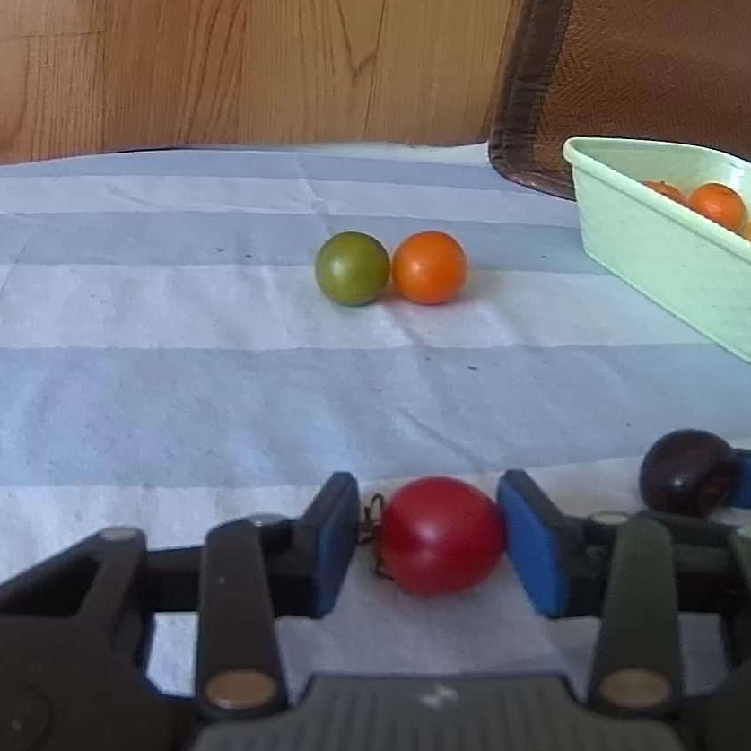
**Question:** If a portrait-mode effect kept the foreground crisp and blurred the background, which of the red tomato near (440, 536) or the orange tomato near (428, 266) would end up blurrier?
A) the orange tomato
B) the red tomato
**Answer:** A

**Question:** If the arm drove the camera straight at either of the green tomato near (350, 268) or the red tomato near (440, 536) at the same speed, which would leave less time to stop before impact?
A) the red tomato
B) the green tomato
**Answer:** A

